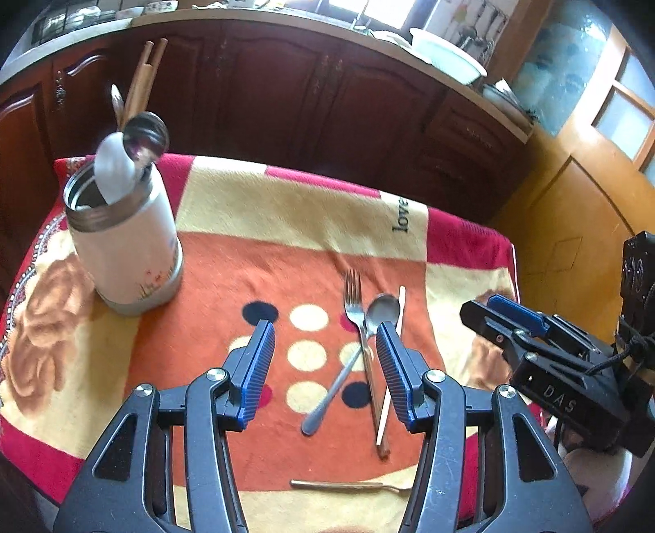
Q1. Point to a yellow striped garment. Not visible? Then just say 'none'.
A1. none

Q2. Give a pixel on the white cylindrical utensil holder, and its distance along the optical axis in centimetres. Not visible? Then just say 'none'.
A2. <127, 254>, 15 centimeters

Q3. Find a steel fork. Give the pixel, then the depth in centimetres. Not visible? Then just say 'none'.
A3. <355, 304>, 29 centimeters

